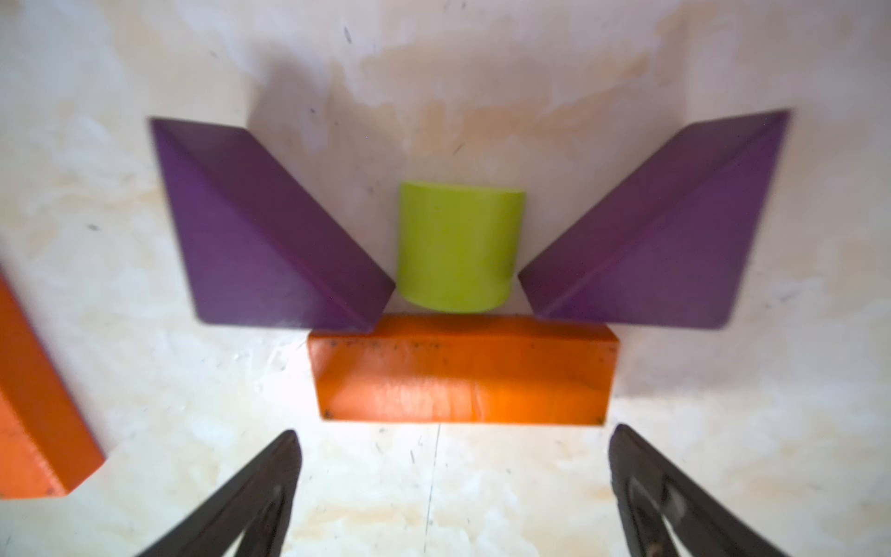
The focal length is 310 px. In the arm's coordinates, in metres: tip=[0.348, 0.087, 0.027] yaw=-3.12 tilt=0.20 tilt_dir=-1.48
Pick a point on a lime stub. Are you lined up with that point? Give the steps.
Lime stub: pixel (458, 245)
Going straight down, the gripper lands at: (448, 407)
Offset right in the image ≈ 0.002 m
Offset up in the image ≈ 0.060 m
Image right, in the arm's axes = (cos(yaw), sin(yaw)) = (cos(-3.12), sin(-3.12)) = (-1.000, -0.022)
Image up, in the arm's axes = (-sin(yaw), cos(yaw)) = (0.022, -1.000)
Move = offset right × image right + offset up × image up = 0.002 × (-1.000, -0.022) + 0.060 × (0.022, -1.000) = (-0.001, -0.060) m
Goal = tip + move = (0.348, 0.087) + (-0.001, -0.060) = (0.347, 0.027) m
Distance to move = √((-0.001)² + (-0.060)²) = 0.060 m
Lined up (within 0.02 m)? 0.060 ≥ 0.02, so no
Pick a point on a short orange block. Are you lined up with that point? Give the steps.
Short orange block: pixel (462, 371)
Going straight down, the gripper lands at: (448, 407)
Offset right in the image ≈ 0.005 m
Offset up in the image ≈ 0.024 m
Image right, in the arm's axes = (cos(yaw), sin(yaw)) = (cos(-3.12), sin(-3.12)) = (-1.000, -0.022)
Image up, in the arm's axes = (-sin(yaw), cos(yaw)) = (0.022, -1.000)
Move = offset right × image right + offset up × image up = 0.005 × (-1.000, -0.022) + 0.024 × (0.022, -1.000) = (-0.004, -0.024) m
Goal = tip + move = (0.348, 0.087) + (-0.004, -0.024) = (0.344, 0.063) m
Distance to move = √((-0.004)² + (-0.024)²) = 0.024 m
Lined up (within 0.02 m)? 0.024 ≥ 0.02, so no
